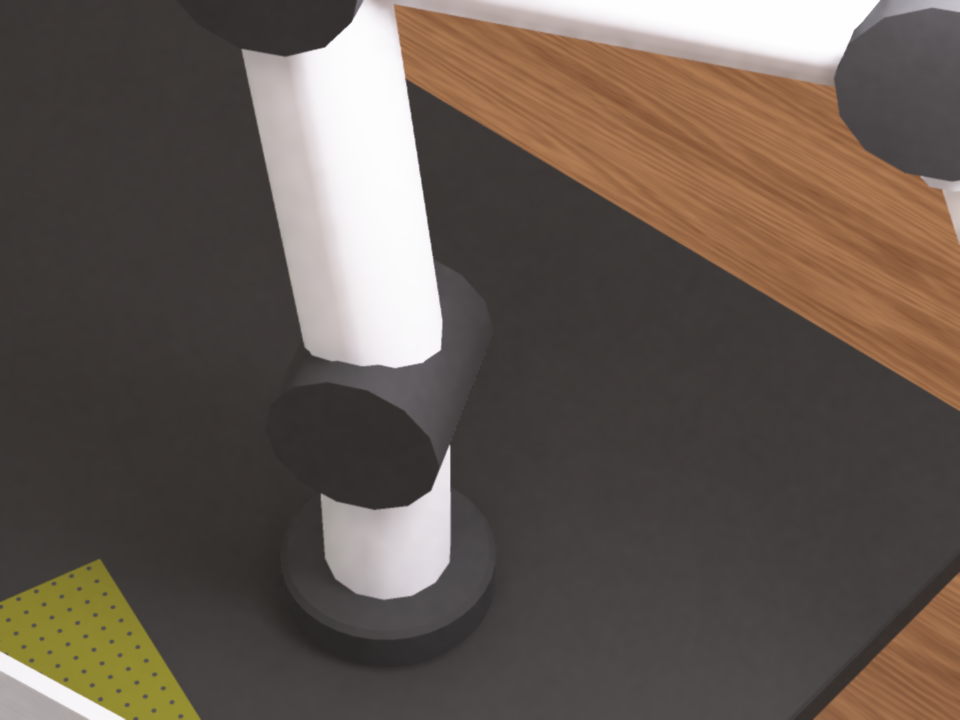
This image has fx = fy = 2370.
more remote of the point at <392, 589> and the point at <671, 61> = point at <671, 61>
sensor-to-point at <465, 632> distance (m) = 1.48
the point at <356, 139> observed depth (m) = 1.21
the point at <323, 41> depth value (m) = 1.13
the point at <891, 158> depth (m) = 1.16
the point at <428, 553> depth (m) = 1.45
